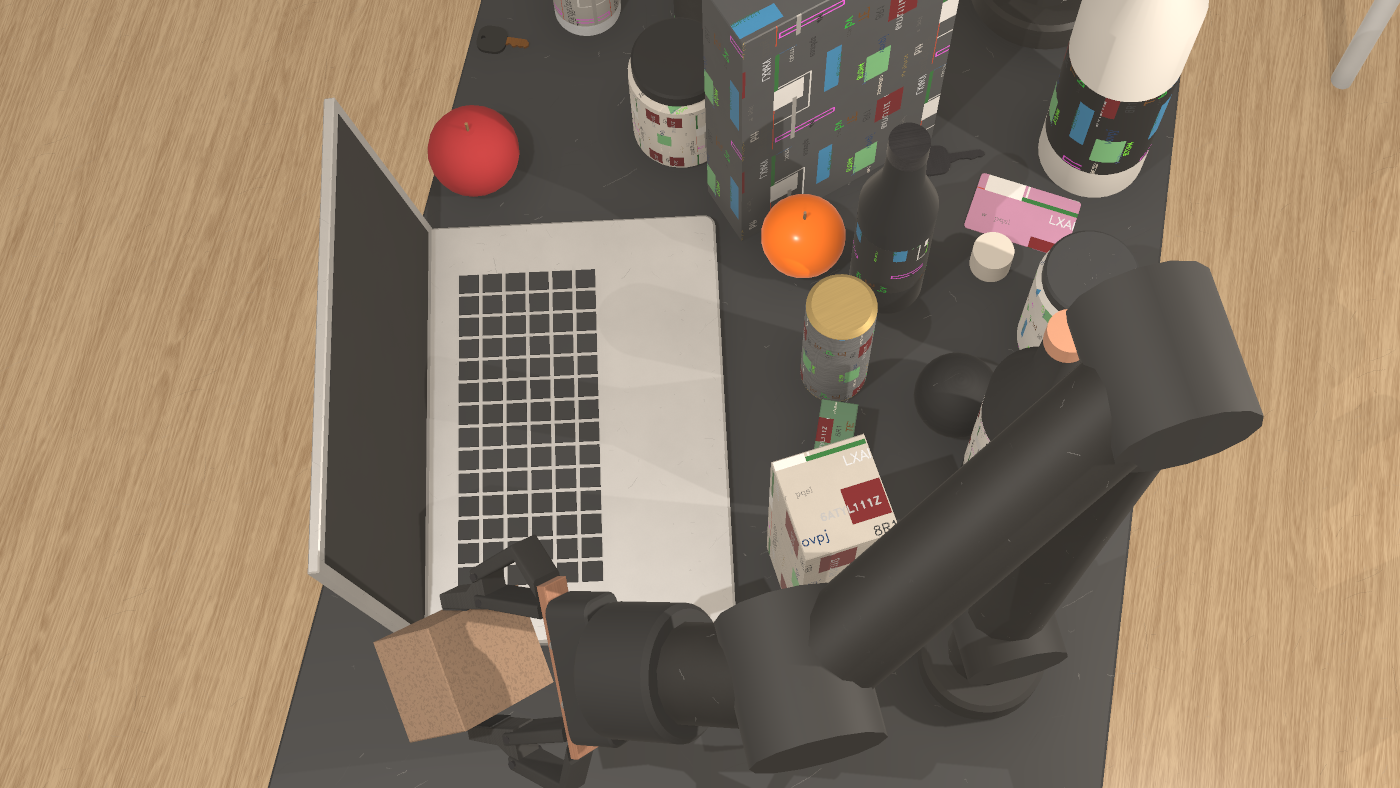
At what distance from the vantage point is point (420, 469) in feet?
4.687

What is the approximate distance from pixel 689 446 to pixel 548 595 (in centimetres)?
45.9

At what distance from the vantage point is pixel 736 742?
4.530 feet

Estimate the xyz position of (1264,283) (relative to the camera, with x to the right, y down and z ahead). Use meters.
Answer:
(0.720, -0.141, 2.363)

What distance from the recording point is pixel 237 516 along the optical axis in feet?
7.462

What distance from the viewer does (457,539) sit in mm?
1430

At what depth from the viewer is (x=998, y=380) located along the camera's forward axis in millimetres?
1270

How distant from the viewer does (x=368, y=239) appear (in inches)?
53.89

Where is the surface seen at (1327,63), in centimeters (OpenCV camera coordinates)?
(84.0, -44.2, 247.9)

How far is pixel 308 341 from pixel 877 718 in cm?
158.2

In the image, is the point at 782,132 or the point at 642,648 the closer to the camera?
the point at 642,648

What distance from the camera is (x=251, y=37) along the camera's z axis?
252.5 cm

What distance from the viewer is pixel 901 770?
1371 mm

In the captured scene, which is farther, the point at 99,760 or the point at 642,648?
the point at 99,760

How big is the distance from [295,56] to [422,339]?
1169 millimetres

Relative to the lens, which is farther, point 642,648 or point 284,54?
point 284,54

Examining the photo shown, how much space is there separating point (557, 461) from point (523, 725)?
421 millimetres
